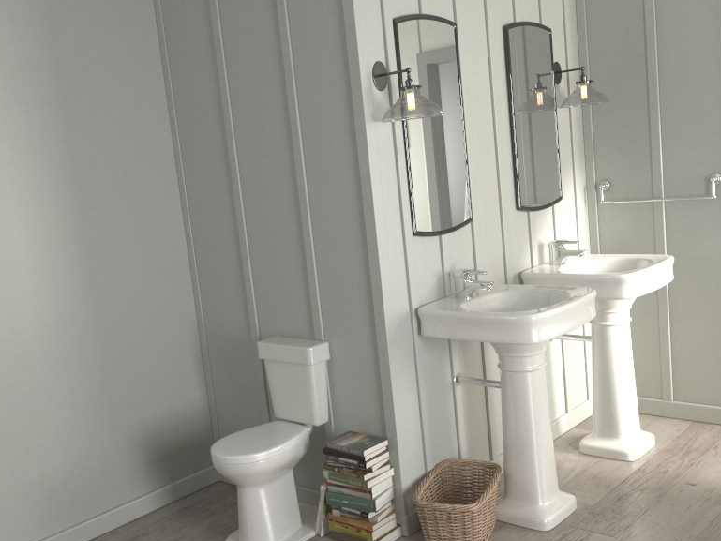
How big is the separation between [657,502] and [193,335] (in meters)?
2.17

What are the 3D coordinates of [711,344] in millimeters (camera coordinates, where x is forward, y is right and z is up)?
(4203, 1727, -367)

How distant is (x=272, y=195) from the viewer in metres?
3.49

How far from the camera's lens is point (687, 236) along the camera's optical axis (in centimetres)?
418

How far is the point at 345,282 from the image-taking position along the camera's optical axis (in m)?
3.30

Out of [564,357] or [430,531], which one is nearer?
[430,531]

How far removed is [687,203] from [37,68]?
3.07 metres

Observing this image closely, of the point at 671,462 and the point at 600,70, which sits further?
the point at 600,70

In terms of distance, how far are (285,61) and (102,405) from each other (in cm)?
168

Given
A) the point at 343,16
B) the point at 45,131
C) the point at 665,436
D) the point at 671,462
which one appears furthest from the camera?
the point at 665,436

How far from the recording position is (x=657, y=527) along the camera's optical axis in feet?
10.6

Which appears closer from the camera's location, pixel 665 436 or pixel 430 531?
pixel 430 531

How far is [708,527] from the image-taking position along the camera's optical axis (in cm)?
319

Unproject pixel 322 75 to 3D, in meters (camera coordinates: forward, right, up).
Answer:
(3.19, -0.14, 0.75)

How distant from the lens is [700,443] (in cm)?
401

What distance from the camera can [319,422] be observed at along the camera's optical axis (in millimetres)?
3409

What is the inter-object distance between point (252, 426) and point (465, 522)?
1.19 metres

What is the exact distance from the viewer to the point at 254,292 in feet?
12.0

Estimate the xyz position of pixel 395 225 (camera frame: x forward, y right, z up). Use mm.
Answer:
(3239, 133, 174)

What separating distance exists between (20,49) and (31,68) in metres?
0.09

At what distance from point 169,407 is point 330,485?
3.23ft

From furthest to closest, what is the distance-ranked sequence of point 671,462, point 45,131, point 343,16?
point 671,462
point 45,131
point 343,16

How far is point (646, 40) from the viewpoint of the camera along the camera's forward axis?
414cm
